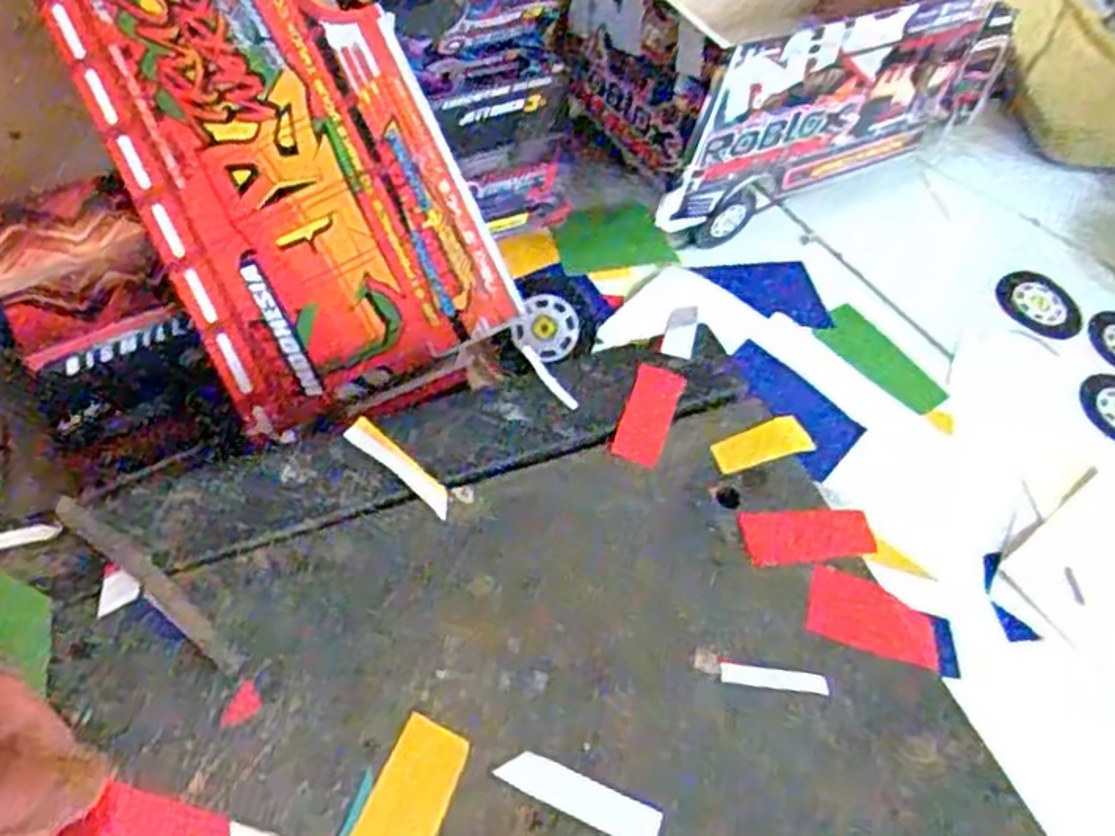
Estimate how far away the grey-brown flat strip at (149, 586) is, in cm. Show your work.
Endpoints: (59, 497), (242, 667)
True size: about 7.5 cm
Size in pixels = sqrt((242 - 59)^2 + (667 - 497)^2) = 250 px
Focal length: about 970 px
Depth = focal length * true size / size in pixels = 970 * 7.5 / 250 = 29.1 cm
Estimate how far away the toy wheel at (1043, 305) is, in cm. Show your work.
Endpoints: (1000, 278), (1079, 333)
True size: about 6.6 cm
Size in pixels = sqrt((1079 - 1000)^2 + (333 - 278)^2) = 96 px
Depth = focal length * true size / size in pixels = 970 * 6.6 / 96 = 66.7 cm
